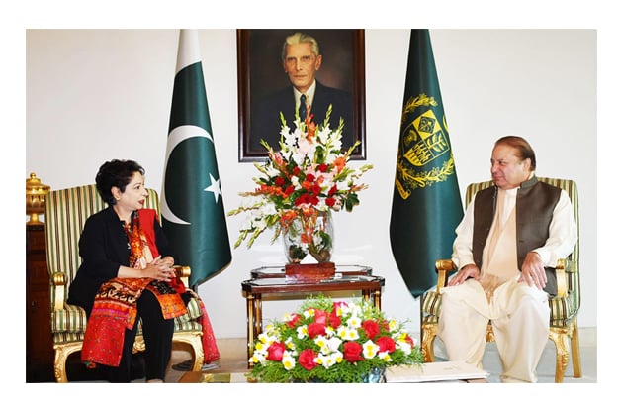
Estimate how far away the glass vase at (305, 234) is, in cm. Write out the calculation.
Edge pixels: (315, 212), (315, 262)
True span ≈ 29.0 cm
Span in pixels = 262 − 212 = 50 px
Focal length ≈ 720 px
Distance from the camera = focal length × true span ÷ span in pixels = 720 × 29.0 ÷ 50 = 417.6 cm
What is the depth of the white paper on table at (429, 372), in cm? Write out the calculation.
Edge pixels: (384, 375), (484, 370)
True span ≈ 36.4 cm
Span in pixels = √((484 − 384)² + (375 − 370)²) = 100 px
Distance from the camera = focal length × true span ÷ span in pixels = 720 × 36.4 ÷ 100 = 262.1 cm
